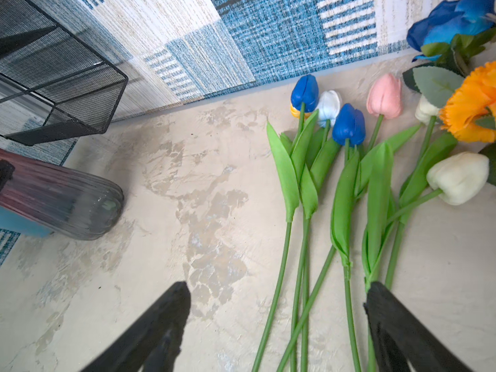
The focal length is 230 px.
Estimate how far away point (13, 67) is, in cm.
49.7
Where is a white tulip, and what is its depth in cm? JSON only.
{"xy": [459, 175], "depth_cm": 17.8}
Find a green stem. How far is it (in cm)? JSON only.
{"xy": [288, 229], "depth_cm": 23.6}
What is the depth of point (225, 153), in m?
0.356
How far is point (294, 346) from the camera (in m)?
0.203
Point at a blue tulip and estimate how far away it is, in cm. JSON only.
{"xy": [306, 89], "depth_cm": 26.0}
